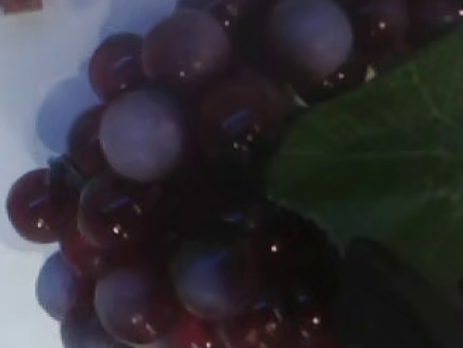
Q: Suppose a robot drags the grape at pixel (144, 127) a little to the right. Relative to the image, is that away from the centre or toward the centre?
A: Toward the centre
Q: For the grape at pixel (144, 127) to come early in a sideways sweep across the picture, which side should the sweep start on, right or left?
A: Left
